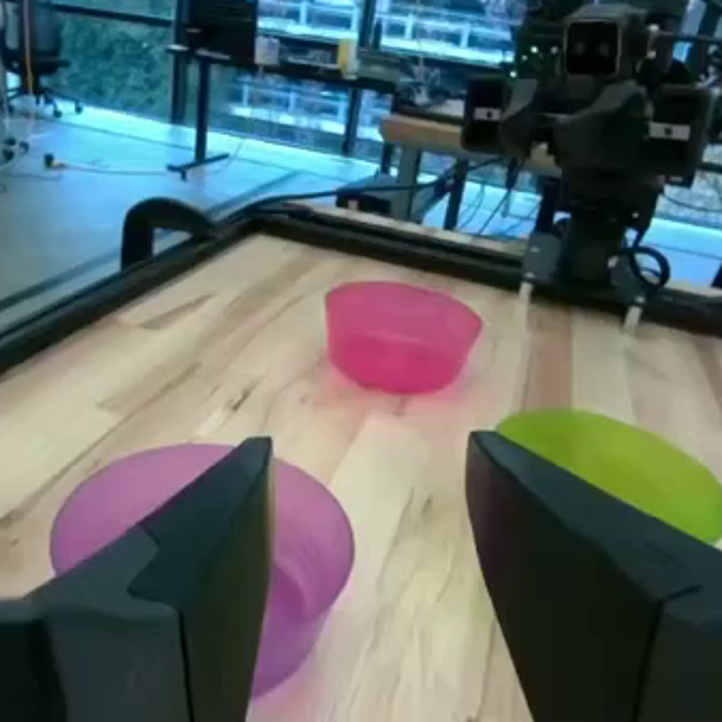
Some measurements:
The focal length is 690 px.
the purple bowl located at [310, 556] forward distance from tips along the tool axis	0.160 meters.
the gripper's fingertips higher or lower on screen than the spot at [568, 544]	Higher.
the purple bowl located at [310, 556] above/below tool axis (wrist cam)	Down 0.137 meters.
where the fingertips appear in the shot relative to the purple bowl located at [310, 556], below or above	Above.
